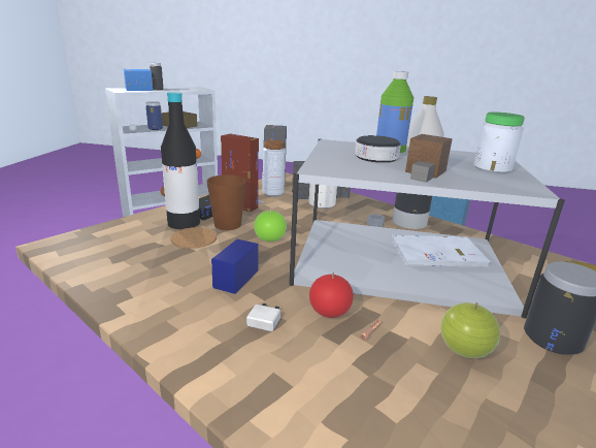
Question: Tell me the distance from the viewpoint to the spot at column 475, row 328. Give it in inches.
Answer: 22.2 inches

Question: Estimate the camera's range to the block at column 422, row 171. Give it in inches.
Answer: 26.2 inches

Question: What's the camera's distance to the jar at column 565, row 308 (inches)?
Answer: 23.1 inches

